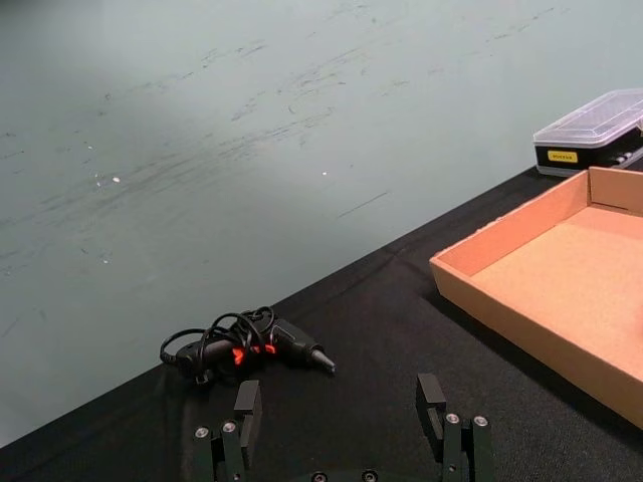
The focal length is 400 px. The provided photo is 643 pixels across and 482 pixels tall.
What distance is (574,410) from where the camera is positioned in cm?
23.0

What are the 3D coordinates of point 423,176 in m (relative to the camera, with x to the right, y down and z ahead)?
(0.200, -0.117, 0.788)

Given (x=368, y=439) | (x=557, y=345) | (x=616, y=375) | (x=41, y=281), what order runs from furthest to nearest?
(x=41, y=281) → (x=368, y=439) → (x=557, y=345) → (x=616, y=375)

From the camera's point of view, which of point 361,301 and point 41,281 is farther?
point 41,281

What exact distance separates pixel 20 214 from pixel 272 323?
1.607ft

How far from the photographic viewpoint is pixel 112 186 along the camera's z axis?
2.050 ft

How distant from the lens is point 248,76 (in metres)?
0.636

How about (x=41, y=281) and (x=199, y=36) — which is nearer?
(x=199, y=36)

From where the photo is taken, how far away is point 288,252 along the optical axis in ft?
2.457

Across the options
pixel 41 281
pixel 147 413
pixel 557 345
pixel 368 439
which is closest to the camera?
pixel 557 345

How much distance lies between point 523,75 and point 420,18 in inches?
10.15

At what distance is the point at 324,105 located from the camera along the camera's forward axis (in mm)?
686

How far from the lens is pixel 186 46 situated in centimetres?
59.7

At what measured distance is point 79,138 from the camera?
59.3 cm

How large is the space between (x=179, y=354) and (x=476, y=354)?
0.248m

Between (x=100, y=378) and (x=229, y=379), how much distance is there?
0.484 metres

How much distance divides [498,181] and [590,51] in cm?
32.1

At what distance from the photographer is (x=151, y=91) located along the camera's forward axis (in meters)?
0.602

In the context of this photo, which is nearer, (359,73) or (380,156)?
(359,73)

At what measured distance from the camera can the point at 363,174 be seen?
29.40 inches

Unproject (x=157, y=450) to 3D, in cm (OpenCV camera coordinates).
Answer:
(-13.7, 17.9, 32.6)

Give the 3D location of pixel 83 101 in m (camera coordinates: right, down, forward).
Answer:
(-0.354, -0.197, 0.580)

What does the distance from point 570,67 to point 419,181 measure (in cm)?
40.0
